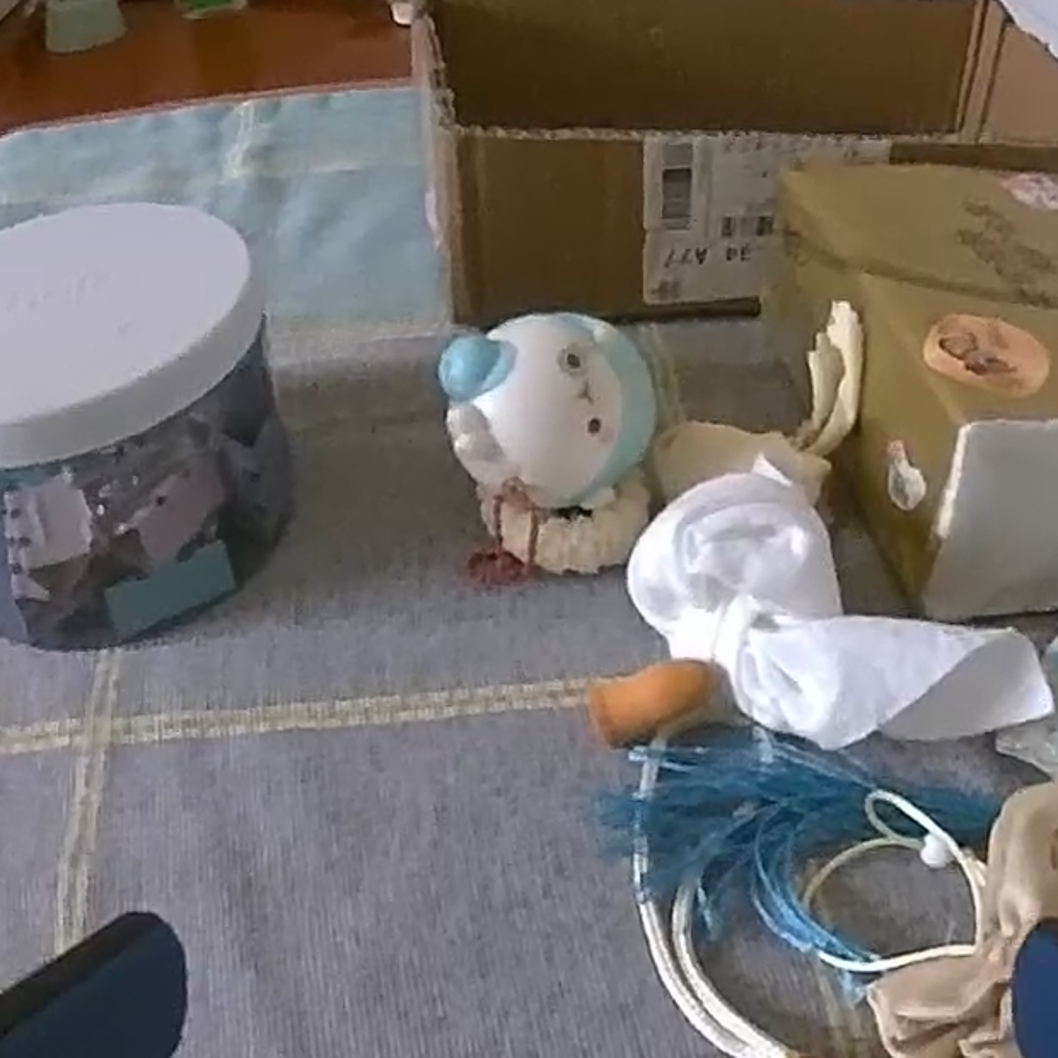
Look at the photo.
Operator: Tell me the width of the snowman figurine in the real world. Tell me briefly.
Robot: Best guess: 4.6 centimeters.
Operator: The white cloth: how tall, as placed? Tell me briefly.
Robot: I'd say 4.2 centimeters.
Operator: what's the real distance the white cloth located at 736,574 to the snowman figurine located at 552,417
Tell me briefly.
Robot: Around 5.6 centimeters.
